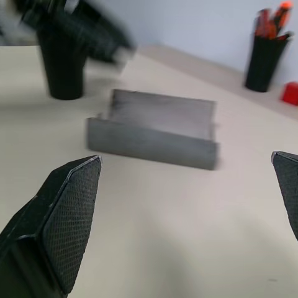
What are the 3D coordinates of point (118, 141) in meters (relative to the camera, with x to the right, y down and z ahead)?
(-0.035, -0.009, 0.286)

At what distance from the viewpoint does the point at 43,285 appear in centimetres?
6.2

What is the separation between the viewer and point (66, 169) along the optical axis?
3.05 inches

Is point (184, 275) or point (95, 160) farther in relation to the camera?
point (184, 275)

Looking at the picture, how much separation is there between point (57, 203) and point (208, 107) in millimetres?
306

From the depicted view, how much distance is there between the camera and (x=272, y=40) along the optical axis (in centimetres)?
49.2

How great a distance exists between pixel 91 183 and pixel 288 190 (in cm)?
7.2

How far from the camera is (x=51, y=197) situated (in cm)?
6.6

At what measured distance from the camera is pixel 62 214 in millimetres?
67

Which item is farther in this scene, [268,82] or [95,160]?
[268,82]

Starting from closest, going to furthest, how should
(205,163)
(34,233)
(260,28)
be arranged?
(34,233) < (205,163) < (260,28)

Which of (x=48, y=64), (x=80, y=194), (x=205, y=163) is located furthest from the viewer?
(x=48, y=64)

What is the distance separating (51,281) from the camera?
6.4 cm

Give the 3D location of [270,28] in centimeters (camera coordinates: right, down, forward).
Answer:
(25.0, -24.9, 49.2)

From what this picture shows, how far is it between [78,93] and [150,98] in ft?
0.472

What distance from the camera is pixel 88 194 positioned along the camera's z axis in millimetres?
88

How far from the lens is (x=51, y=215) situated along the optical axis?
0.203ft

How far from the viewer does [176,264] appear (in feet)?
0.573

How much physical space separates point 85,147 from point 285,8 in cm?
49.2

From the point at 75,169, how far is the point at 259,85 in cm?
57.0

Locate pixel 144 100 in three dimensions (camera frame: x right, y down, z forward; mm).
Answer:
(-5, -68, 352)

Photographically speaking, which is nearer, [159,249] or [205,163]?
[159,249]
